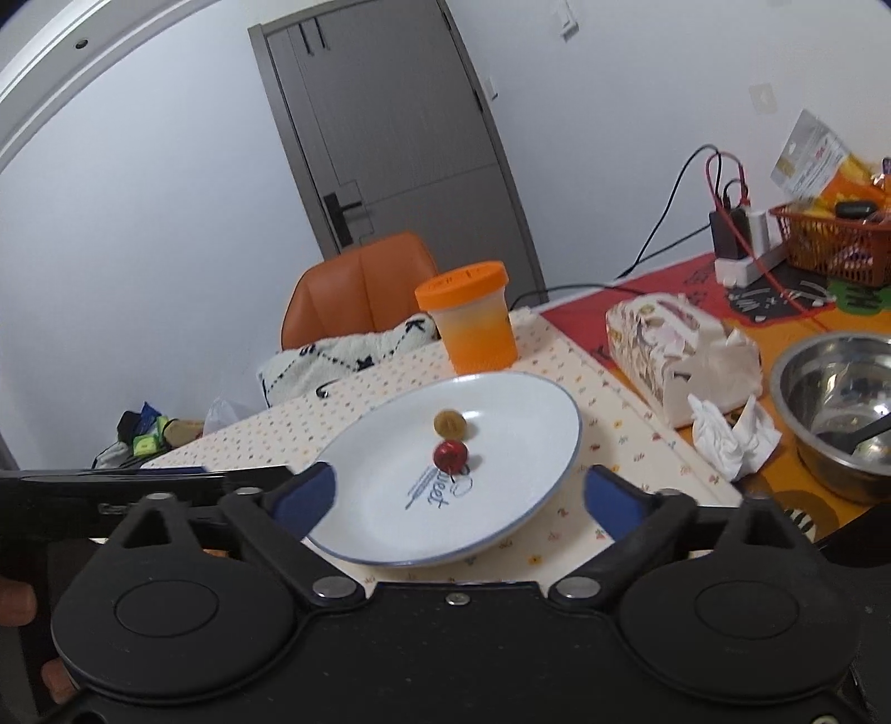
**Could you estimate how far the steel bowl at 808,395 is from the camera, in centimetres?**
about 19.9 cm

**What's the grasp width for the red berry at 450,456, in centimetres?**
about 2.5 cm

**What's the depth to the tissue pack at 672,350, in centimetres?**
about 25.5 cm

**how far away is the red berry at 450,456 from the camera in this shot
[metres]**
about 0.288 m

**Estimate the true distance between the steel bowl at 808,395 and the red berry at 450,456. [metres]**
about 0.254 m

